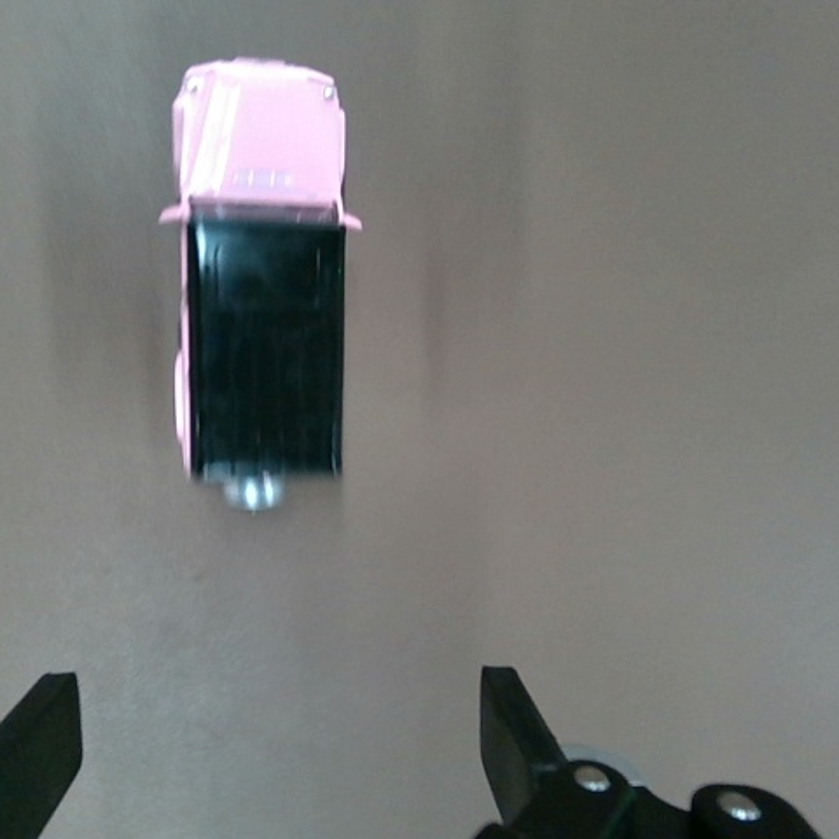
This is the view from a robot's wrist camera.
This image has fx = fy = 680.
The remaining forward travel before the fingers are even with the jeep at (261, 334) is 2.1 centimetres.
